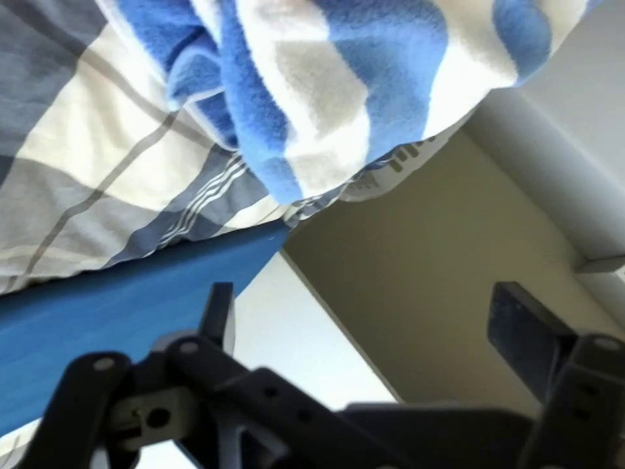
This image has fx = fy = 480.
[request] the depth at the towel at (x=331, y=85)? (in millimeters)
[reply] 270 mm
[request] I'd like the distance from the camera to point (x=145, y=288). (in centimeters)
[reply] 58.3 cm
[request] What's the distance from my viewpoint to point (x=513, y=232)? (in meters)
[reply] 1.840 m
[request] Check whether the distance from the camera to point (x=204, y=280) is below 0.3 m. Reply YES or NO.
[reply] NO
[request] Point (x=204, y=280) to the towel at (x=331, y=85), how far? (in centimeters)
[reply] 49.6 cm
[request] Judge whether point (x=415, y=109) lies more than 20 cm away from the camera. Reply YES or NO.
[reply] YES
